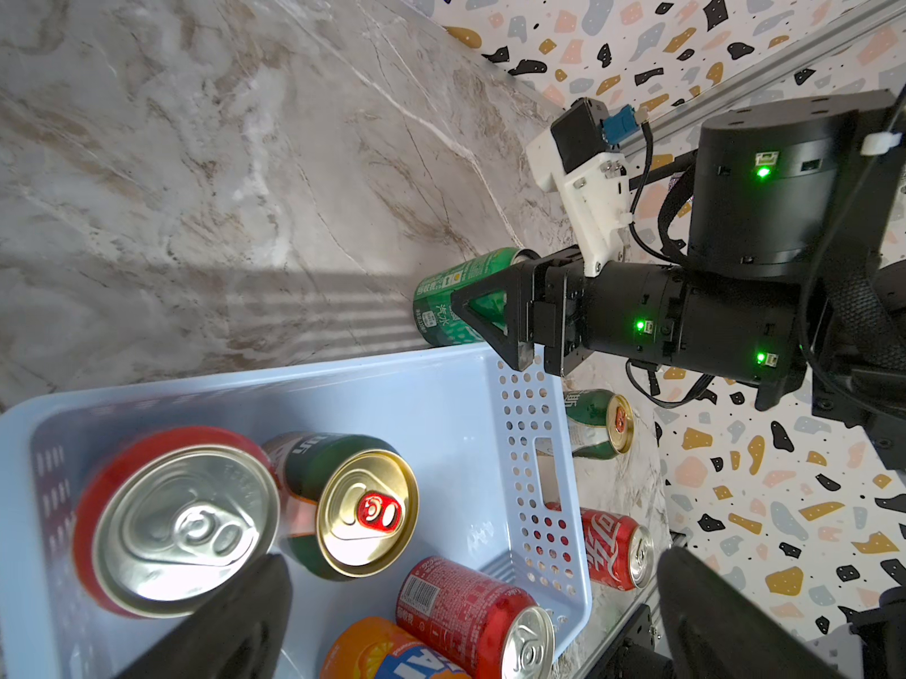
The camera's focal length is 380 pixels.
In which lateral direction, left or right, does the dark green-and-white can at [598, 408] sit relative to the gripper?
Right.
Could you work out the full three-part move from my fingertips to the red can at [477, 618]?
Right: 0.3 cm, down: 16.8 cm, forward: 8.6 cm.
Determine the lateral and vertical displacement of the end effector required to align it with the orange can at [375, 652] in the tool frame.
Left: 6.2 cm, down: 17.9 cm.
Is the gripper currently to the right of the gold-topped can at [345, 477], so that it must move left? (Y/N)
Y.
If I'm looking through this camera, how far away is the dark green-and-white can at [598, 408]?
35.5 cm.
remaining fingertip advance to the orange can at [375, 652]?
7.3 cm.
What depth would a depth sensor at the camera report for the gold-topped can at [345, 477]?
17.5 cm.
